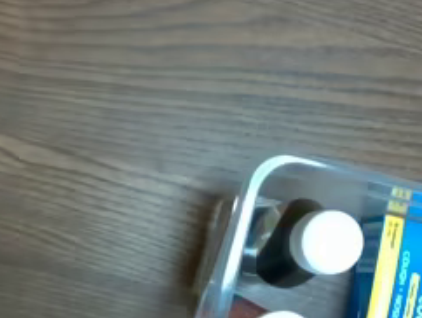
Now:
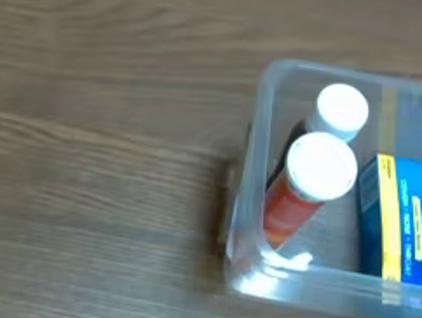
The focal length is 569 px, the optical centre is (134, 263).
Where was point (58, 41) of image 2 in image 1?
[28, 26]
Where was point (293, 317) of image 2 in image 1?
out of view
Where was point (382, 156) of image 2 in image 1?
[391, 218]
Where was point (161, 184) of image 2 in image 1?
[135, 222]
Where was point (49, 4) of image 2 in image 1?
out of view
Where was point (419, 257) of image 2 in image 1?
out of view
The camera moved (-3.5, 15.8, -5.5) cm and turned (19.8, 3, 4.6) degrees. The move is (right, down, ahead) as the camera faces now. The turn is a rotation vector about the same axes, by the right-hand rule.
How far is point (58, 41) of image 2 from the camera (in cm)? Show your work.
Same point in image 1: (28, 26)
Lens distortion: small
Corrected for the turn = (28, 26) rotated by (-19.8, -3, -4.6) degrees = (-4, 243)
Shift in y = 243 - 41 = 202 px
Pixels from centre = 243 - 263 = -20 px
Depth = (focal length * move down - pixels from centre * move ahead) / shift = (569 * 15.8 - (-20) * (-5.5)) / 202 = (8990.2 - 110) / 202 = 8880.2 / 202 = 44.0 cm
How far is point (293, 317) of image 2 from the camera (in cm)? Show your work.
Same point in image 1: out of view, so can't triangulate
Depth by eye ~ 39.4 cm
